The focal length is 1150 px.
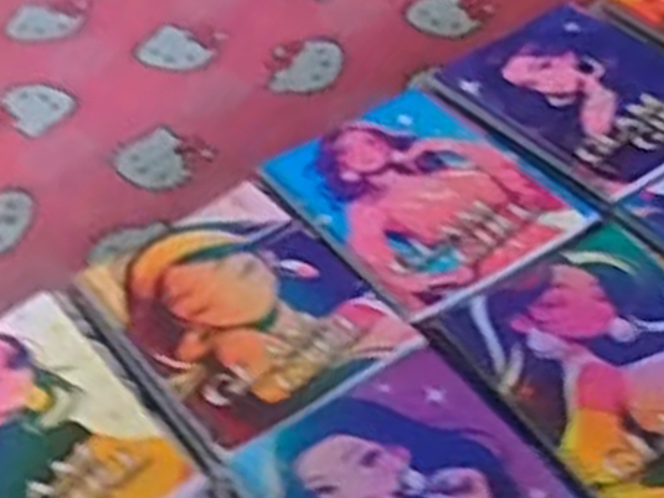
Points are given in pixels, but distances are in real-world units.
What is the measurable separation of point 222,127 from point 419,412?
432 mm

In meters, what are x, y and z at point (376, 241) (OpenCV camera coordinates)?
(0.031, -0.005, 0.789)

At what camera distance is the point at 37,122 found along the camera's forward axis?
3.509ft

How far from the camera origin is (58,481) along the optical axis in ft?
2.23

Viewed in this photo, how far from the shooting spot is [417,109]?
2.947ft

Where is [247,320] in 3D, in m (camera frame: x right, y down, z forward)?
(-0.055, 0.047, 0.749)

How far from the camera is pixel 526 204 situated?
0.81 metres

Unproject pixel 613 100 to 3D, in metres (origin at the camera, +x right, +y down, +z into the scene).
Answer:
(0.215, -0.113, 0.877)

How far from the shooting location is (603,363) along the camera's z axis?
0.70 m

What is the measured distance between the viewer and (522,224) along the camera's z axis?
802 mm

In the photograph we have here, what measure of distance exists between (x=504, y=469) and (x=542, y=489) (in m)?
0.03

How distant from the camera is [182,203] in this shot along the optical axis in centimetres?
96.2

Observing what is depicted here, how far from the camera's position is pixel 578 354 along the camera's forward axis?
71.0 cm

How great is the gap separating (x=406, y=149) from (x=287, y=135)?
181mm

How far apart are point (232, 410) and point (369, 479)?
0.326 feet

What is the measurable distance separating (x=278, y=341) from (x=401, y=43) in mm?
464

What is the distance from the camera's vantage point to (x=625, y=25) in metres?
0.97

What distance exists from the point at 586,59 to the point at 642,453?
0.38 m
